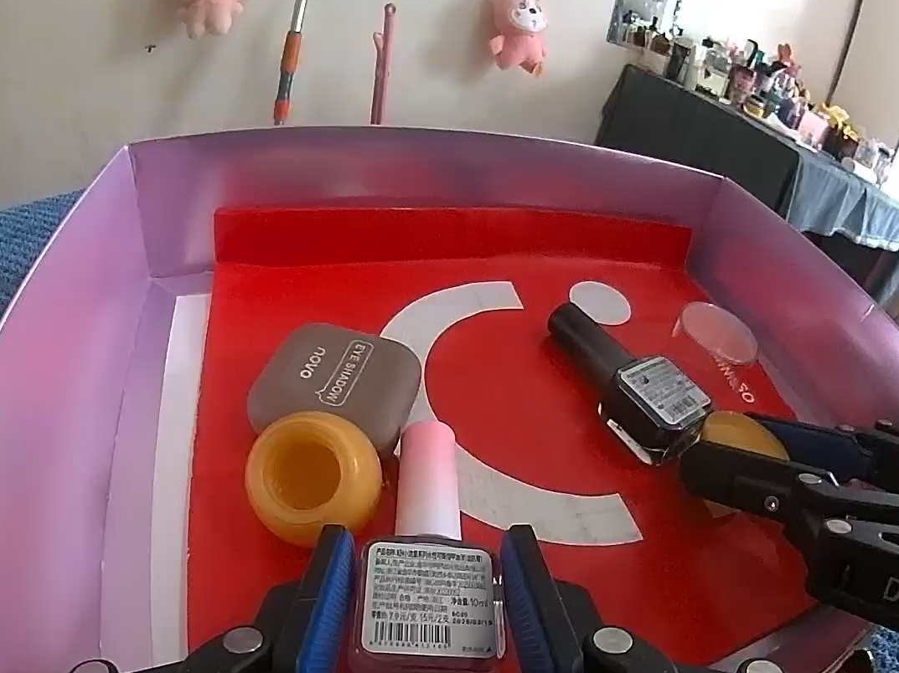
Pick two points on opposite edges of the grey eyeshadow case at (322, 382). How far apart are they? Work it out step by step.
Real size ≈ 4.9 cm
Opposite edges: (260, 373), (414, 397)
Size in the image = √((414 - 260)² + (397 - 373)²) = 156 px
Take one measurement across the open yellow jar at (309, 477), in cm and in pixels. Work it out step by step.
Real size ≈ 3.5 cm
Opposite edges: (247, 499), (376, 454)
Size in the image = √((376 - 247)² + (499 - 454)²) = 137 px
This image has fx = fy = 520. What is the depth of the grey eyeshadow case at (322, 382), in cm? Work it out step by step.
Distance = focal length × real size / size in the image = 520 × 4.9 / 156 = 16.3 cm
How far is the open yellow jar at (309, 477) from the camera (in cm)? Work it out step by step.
Distance = focal length × real size / size in the image = 520 × 3.5 / 137 = 13.3 cm
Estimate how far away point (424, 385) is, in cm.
18.7
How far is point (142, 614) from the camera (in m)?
0.11
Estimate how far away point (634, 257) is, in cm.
26.5
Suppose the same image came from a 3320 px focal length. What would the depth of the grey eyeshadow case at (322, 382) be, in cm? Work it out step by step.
Distance = focal length × real size / size in the image = 3320 × 4.9 / 156 = 104.3 cm
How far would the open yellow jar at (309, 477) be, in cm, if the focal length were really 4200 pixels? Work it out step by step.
Distance = focal length × real size / size in the image = 4200 × 3.5 / 137 = 107.3 cm
